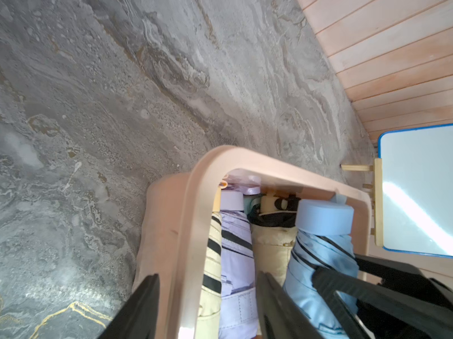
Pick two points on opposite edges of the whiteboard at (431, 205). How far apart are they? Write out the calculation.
Actual size ~ 28.6 cm
Opposite edges: (431, 127), (431, 254)
Size in pixels = 254 - 127 = 127 px
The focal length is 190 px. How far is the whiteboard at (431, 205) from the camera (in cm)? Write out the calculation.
Depth = focal length * actual size / size in pixels = 190 * 28.6 / 127 = 42.8 cm
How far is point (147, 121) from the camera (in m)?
0.222
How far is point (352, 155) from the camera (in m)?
0.592
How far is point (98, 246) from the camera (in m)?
0.196
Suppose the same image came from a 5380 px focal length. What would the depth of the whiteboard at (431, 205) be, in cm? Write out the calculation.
Depth = focal length * actual size / size in pixels = 5380 * 28.6 / 127 = 1211.6 cm
